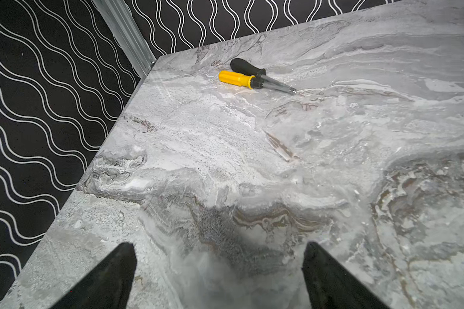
In gripper coordinates, how is the yellow handle offset from the fingertips? Right: 1.8 centimetres, up: 2.9 centimetres and forward: 27.3 centimetres
